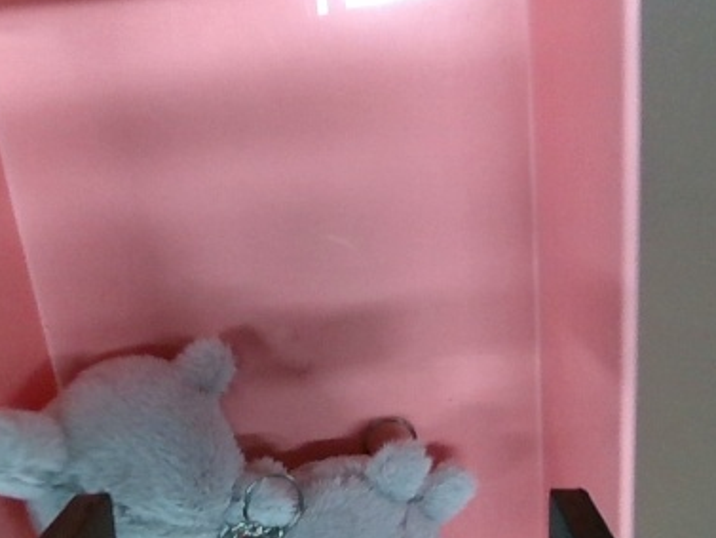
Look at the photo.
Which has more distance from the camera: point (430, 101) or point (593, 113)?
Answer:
Point (430, 101)
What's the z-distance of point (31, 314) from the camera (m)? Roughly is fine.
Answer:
Approximately 0.32 m
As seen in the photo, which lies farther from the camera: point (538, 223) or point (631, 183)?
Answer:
Point (538, 223)
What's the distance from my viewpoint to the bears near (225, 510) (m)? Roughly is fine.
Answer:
Approximately 0.29 m
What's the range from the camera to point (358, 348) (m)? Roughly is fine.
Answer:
Approximately 0.33 m
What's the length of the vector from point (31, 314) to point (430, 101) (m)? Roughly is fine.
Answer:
Approximately 0.19 m
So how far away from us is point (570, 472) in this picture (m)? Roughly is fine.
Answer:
Approximately 0.30 m
